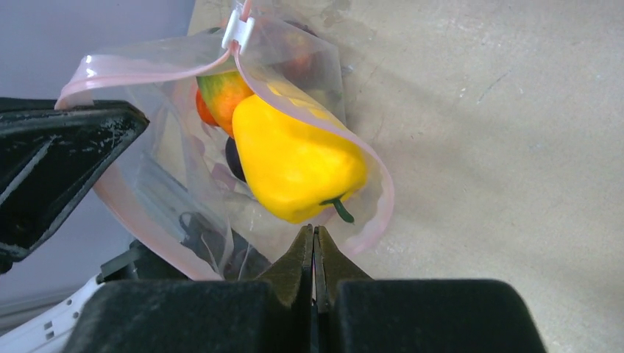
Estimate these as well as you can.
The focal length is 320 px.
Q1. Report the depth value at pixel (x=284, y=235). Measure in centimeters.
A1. The camera is 39.6 cm from pixel (x=284, y=235).

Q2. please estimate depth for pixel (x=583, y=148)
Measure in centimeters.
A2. Looks like 22.7 cm.

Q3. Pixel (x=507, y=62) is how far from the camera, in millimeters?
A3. It's roughly 255 mm from the lens.

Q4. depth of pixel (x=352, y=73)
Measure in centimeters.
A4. Depth: 33.8 cm.

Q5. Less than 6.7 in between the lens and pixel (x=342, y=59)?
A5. No

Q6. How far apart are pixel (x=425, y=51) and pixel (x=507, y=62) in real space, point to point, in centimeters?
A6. 7.0 cm

